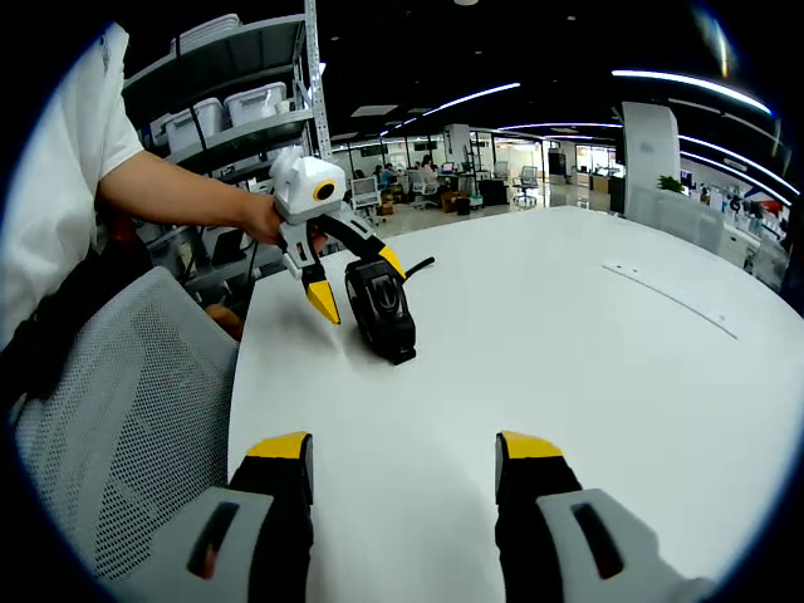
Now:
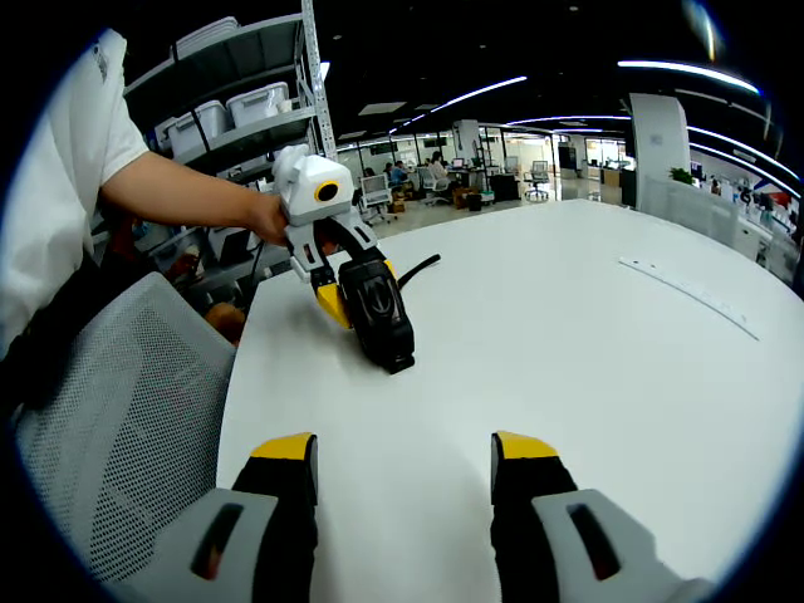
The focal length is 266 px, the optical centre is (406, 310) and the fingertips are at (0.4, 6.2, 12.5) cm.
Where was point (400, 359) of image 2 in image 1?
[404, 350]
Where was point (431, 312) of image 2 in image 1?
[428, 311]
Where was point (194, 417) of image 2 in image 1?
[200, 413]
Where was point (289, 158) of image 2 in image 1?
[288, 159]
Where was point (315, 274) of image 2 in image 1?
[307, 271]
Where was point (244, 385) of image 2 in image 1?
[250, 379]
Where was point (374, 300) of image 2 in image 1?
[382, 297]
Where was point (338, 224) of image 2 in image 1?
[336, 220]
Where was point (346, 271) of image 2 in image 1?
[354, 270]
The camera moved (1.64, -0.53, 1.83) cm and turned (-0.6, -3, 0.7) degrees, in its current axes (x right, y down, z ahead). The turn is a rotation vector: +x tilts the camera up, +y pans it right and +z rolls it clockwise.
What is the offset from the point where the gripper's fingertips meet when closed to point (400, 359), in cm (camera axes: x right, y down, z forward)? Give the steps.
In image 1: (404, 350)
Lens distortion: small
With the camera's turn undone = (404, 350) rotated by (0.6, 3, -0.7) degrees = (418, 347)
Disparity in x = 418 - 400 = 18 px
Pixels from centre = 418 - 406 = 12 px
Depth = (focal length · move right - pixels from centre · move ahead) / disparity = (266 · 1.64 - 12 · 1.83) / 18 = (436.24 - 21.96) / 18 = 414.28 / 18 = 23.0 cm
Right of the camera = (x - centre x) · depth / focal length = (400 - 406) · 23.0 / 266 = -0.5 cm
Down from the camera = (y - centre y) · depth / focal length = (359 - 310) · 23.0 / 266 = 4.2 cm
Offset = (right, down, depth) - fingertips = (-0.5, 4.2, 23.0) - (0.4, 6.2, 12.5) = (-0.9, -2.0, 10.5) cm
Between the fingers? no
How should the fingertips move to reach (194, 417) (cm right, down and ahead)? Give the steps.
In image 1: (200, 413)
Lens distortion: too large to triangulate
Depth ≈ 18.8 cm
Right of the camera ≈ -21.4 cm
Down from the camera ≈ 10.9 cm
Offset = (right, down, depth) - fingertips = (-21.4, 10.9, 18.8) - (0.4, 6.2, 12.5) = (-21.8, 4.7, 6.3) cm
Between the fingers? no
